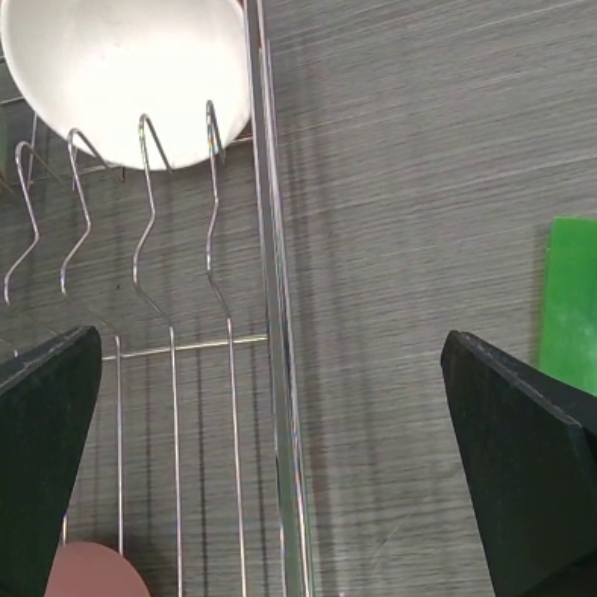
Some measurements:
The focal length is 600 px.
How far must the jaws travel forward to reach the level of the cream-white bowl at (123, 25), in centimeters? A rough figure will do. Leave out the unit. 18
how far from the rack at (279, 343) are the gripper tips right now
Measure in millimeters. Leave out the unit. 47
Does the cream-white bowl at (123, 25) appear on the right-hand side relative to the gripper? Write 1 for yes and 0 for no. 0
